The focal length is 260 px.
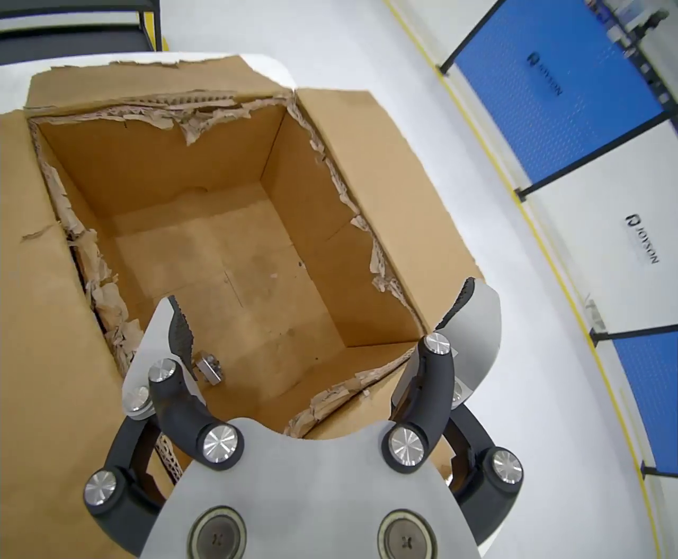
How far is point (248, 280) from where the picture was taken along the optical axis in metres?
0.35

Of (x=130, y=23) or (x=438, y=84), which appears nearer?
(x=130, y=23)

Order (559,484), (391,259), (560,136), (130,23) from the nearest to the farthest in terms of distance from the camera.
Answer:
(391,259)
(130,23)
(559,484)
(560,136)

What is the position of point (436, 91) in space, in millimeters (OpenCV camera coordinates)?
(1034, -1646, 2170)

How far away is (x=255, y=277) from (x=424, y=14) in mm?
3294

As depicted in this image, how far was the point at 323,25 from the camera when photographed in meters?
1.81

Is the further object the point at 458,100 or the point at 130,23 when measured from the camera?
the point at 458,100

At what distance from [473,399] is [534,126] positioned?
220.2cm

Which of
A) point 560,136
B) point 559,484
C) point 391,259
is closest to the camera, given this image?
point 391,259

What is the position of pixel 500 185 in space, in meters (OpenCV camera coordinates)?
(1.562, -0.799, 2.131)

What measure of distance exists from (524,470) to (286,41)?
293.9 cm

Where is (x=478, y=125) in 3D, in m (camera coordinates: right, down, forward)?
(1.475, -1.420, 2.273)

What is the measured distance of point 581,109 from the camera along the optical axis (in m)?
1.68

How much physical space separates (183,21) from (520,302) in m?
2.71

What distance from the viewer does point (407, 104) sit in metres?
1.92

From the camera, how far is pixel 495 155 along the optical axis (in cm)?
225.3

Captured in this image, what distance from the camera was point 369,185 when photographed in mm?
273

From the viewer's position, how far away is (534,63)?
5.831 ft

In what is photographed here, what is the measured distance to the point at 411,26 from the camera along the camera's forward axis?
7.747ft

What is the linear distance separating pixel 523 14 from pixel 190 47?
239.8cm

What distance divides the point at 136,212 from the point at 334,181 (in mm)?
249

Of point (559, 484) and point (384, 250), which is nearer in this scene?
point (384, 250)

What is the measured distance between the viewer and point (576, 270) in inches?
81.94
